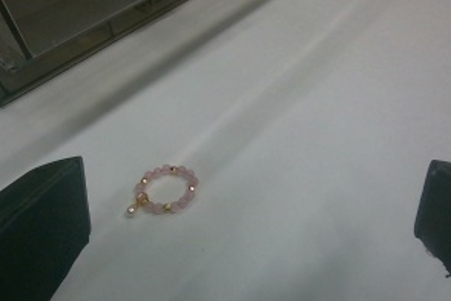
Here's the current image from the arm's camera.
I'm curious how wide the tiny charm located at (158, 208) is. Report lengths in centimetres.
2.9 cm
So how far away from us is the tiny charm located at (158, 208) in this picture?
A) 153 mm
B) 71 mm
A
